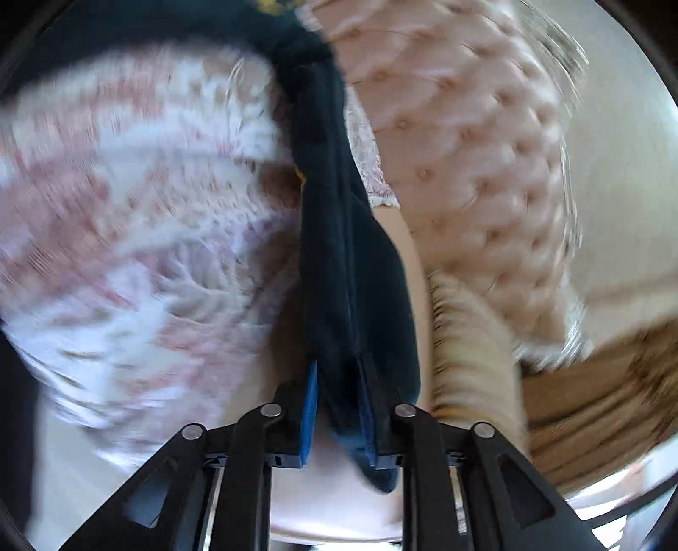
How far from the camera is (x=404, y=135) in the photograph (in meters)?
0.530

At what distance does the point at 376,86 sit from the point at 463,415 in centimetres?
68.9

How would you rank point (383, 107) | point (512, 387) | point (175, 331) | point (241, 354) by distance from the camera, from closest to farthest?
1. point (175, 331)
2. point (241, 354)
3. point (512, 387)
4. point (383, 107)

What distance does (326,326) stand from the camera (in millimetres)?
116

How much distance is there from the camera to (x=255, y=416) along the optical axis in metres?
0.070

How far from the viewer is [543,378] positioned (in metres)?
0.633

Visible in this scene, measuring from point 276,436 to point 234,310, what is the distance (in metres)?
0.070

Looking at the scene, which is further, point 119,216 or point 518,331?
point 518,331

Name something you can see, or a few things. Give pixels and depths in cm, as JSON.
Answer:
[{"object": "sleeve", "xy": [335, 237], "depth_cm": 12.2}]

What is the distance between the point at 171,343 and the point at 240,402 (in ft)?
0.148

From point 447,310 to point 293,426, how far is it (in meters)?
0.483

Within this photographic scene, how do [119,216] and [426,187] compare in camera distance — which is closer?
[119,216]

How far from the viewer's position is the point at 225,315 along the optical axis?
0.115 meters

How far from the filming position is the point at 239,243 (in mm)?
126

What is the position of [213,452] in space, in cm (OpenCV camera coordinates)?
(-3.5, 4.7, 5.9)

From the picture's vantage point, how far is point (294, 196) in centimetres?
16.4

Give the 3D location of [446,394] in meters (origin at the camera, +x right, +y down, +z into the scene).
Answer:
(0.167, 0.153, 0.333)

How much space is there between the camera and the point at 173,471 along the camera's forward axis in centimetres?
4.6
